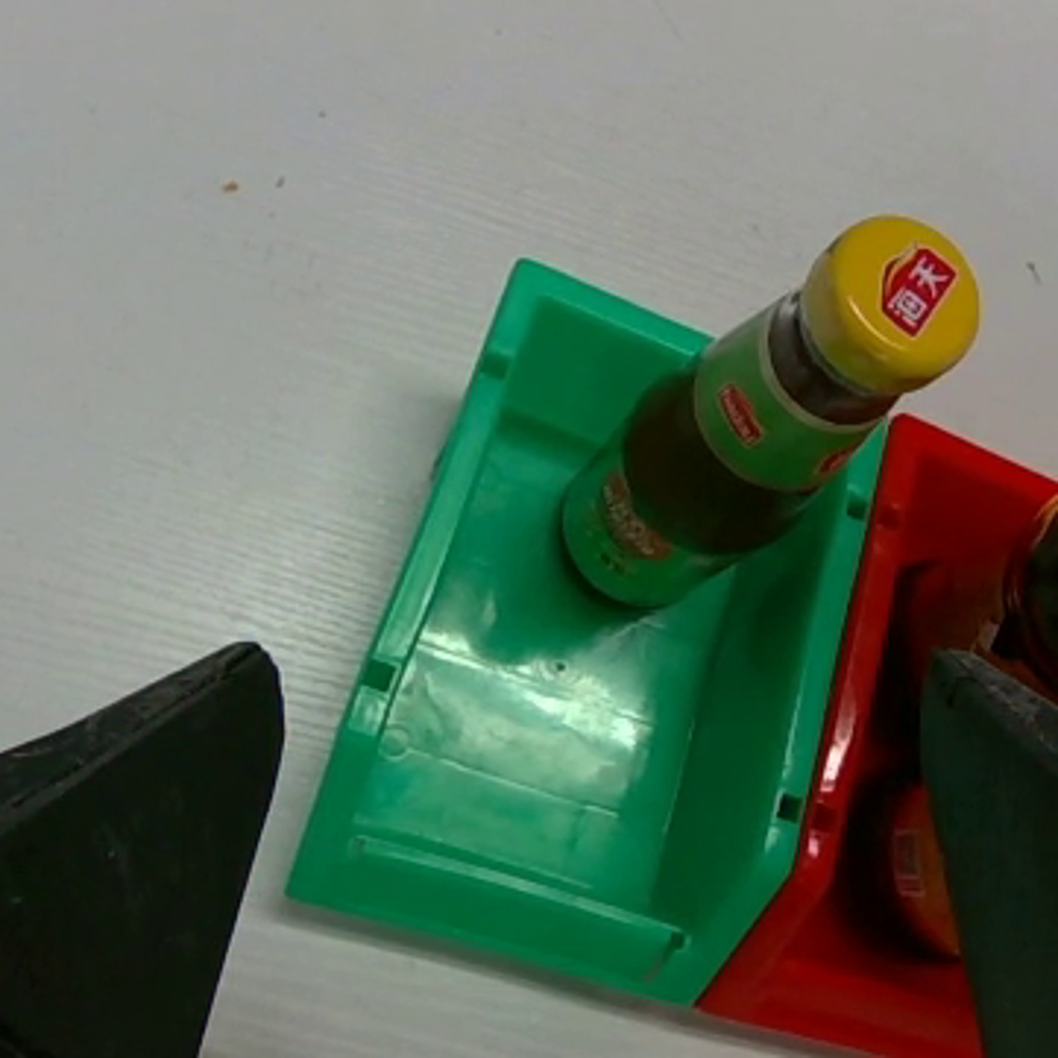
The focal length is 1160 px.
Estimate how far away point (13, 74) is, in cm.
37.4
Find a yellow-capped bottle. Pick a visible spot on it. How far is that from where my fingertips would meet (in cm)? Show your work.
Where the fingertips would meet: at (595, 671), depth ≈ 14.9 cm
Yellow-capped bottle: at (734, 441), depth ≈ 26.0 cm
Ahead = object depth − fingertip depth = 26.0 − 14.9 = 11.1 cm
Right of the fingertips ≈ 2.7 cm
Down from the fingertips ≈ -3.9 cm
Straight-line distance = √(ahead² + right² + down²) = √(11.1² + 2.7² + (-3.9)²) = 12.1 cm
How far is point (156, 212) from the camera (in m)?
0.376
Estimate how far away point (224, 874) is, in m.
0.130
